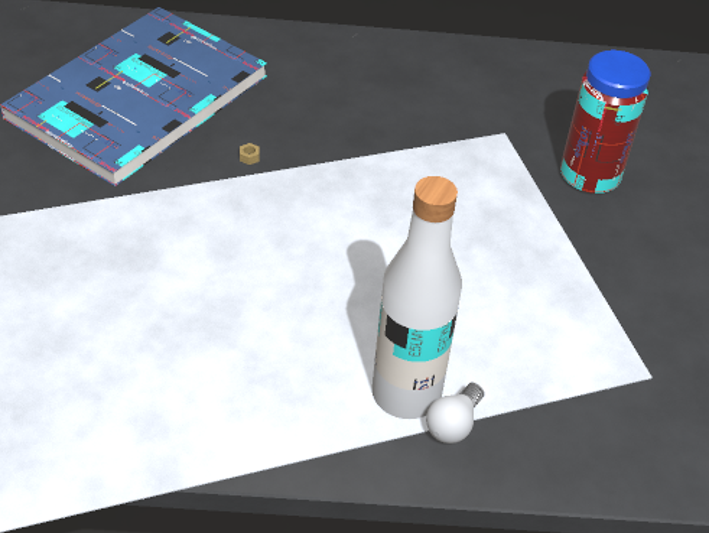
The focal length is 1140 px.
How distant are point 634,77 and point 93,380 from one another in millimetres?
560

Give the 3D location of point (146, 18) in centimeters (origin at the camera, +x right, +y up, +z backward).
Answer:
(-23.1, 27.6, -127.8)

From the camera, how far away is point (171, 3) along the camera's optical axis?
2.50m

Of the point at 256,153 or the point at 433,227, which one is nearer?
the point at 433,227

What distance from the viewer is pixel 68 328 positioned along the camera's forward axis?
3.248 ft

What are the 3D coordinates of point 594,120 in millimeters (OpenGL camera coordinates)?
(228, 139, -1080)

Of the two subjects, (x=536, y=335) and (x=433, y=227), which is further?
(x=536, y=335)

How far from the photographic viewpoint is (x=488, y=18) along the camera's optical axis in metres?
2.53

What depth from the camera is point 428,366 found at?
894 mm

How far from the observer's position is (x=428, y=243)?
2.665ft

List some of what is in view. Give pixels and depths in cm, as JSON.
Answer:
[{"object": "jar", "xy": [605, 120], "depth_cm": 107.4}, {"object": "bottle", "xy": [419, 306], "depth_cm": 84.1}, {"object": "book", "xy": [133, 94], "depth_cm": 118.5}, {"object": "bulb", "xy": [454, 415], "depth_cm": 90.3}]

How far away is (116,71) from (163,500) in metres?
0.51

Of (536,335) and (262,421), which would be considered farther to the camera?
(536,335)

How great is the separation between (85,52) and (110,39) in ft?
0.11

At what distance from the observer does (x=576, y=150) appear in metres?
1.12

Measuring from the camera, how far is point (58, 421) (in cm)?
92.4

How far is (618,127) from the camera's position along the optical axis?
1.08 meters

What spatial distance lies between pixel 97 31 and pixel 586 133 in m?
0.56
